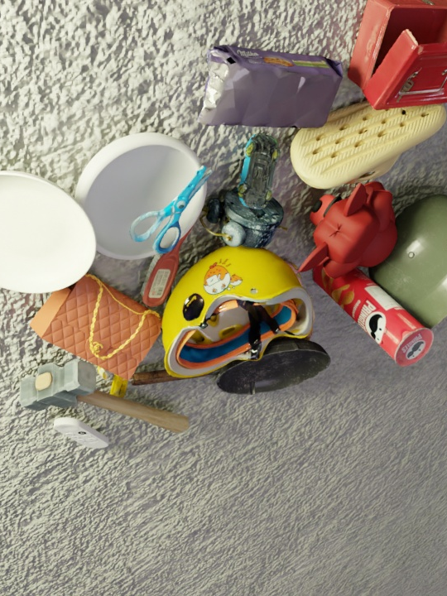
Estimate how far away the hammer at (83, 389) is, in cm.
120.0
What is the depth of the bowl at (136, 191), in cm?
97.6
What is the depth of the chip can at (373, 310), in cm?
122.4
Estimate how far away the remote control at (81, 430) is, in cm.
122.7
